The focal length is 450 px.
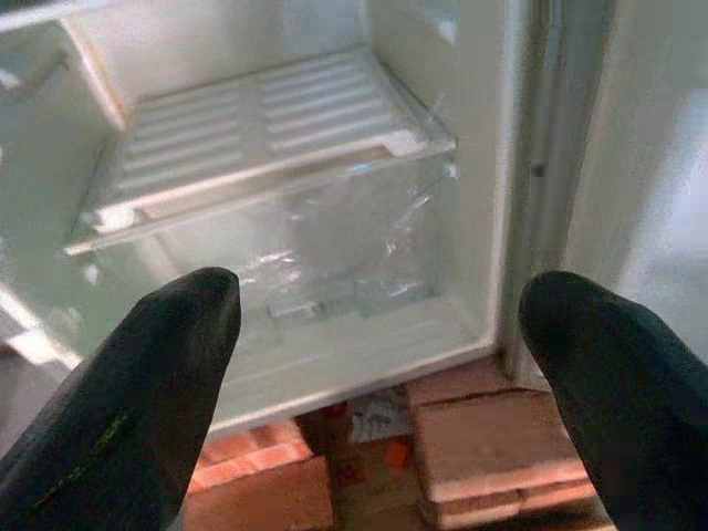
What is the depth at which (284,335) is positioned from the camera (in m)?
0.579

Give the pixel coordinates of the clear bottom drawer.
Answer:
(320, 253)

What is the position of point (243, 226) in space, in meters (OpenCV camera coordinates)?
(-0.123, -0.042, 0.482)

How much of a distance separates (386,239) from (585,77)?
0.924ft

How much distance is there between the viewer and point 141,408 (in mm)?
59

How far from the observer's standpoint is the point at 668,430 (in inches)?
2.38

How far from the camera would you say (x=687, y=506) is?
60 millimetres

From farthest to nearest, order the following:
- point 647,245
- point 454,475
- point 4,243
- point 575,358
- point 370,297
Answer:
point 370,297 > point 454,475 > point 4,243 > point 647,245 > point 575,358

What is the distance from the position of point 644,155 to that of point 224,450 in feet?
1.832

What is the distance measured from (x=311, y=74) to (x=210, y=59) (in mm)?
142

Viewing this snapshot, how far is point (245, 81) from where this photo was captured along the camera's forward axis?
0.559m

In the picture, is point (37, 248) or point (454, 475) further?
point (454, 475)

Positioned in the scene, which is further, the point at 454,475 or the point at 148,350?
the point at 454,475

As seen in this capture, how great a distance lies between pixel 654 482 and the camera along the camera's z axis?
0.064 meters

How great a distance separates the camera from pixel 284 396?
1.723ft

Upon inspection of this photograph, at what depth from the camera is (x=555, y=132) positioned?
31.3cm

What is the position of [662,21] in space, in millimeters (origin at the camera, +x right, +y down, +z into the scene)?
(136, -110, 204)

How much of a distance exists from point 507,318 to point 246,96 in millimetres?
386
